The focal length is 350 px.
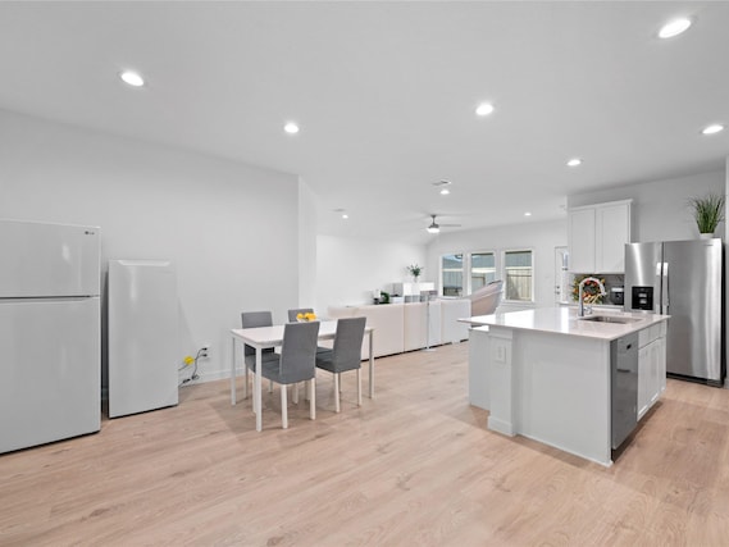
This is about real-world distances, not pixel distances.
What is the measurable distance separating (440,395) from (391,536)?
7.19 feet

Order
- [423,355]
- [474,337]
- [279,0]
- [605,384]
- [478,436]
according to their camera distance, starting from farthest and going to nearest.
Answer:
[423,355] → [474,337] → [478,436] → [605,384] → [279,0]

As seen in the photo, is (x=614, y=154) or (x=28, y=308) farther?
(x=614, y=154)

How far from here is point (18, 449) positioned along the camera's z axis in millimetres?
2568

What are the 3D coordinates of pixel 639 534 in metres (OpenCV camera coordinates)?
(1.36, 1.30, 1.77)

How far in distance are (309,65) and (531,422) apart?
3124 millimetres

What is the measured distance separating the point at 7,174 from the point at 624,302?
23.7 feet

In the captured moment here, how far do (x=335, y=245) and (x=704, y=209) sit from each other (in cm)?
746

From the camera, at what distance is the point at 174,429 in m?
2.96

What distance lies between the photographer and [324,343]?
4535 millimetres

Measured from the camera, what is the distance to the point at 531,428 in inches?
110

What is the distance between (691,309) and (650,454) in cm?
281

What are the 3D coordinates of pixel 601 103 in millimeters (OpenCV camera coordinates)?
(1933, -1390, 2917)

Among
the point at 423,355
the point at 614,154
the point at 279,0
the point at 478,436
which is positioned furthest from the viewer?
the point at 423,355

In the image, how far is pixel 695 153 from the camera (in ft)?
13.5

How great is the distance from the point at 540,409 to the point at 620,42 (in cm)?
253

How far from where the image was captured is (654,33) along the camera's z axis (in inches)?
83.1

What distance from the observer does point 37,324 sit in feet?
8.69

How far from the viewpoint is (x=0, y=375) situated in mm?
2506

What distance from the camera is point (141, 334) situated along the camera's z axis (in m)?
3.29

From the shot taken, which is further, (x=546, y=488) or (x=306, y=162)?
(x=306, y=162)

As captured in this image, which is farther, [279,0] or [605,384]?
[605,384]

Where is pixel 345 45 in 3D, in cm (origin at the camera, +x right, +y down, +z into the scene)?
(-12, -142, 220)
